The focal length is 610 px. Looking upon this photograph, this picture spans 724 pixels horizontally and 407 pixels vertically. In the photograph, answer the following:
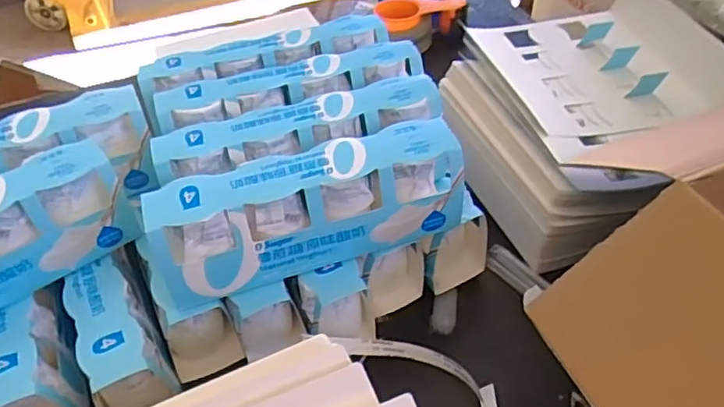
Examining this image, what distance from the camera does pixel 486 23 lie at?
1.062 meters

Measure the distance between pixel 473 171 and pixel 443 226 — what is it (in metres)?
0.175

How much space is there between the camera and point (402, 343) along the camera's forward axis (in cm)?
59.7

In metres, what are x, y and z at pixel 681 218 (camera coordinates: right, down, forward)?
(0.228, 0.011, 0.438)

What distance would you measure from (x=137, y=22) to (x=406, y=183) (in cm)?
227.0

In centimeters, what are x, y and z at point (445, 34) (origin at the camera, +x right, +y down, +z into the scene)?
(13.4, -27.1, 98.4)

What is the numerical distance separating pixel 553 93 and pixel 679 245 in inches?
14.65

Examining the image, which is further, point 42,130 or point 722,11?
point 722,11

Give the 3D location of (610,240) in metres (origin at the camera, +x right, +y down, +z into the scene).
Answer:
(0.192, 0.029, 0.474)

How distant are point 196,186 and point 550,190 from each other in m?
0.344

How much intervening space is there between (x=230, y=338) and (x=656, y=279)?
1.281ft

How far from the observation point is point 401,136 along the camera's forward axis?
53.6cm

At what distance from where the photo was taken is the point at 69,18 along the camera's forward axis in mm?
2352

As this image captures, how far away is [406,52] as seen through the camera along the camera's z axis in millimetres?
635

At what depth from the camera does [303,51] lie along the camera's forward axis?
65.7 cm

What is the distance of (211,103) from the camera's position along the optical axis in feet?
1.929

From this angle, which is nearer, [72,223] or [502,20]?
[72,223]

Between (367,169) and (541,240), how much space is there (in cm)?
22.9

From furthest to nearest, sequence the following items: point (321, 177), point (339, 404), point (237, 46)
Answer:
point (237, 46) > point (321, 177) > point (339, 404)

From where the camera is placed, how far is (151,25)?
2415 millimetres

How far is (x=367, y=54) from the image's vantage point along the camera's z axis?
2.078 ft

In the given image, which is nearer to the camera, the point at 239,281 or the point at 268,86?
the point at 239,281

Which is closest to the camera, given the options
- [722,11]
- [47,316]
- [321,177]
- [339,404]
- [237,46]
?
[339,404]
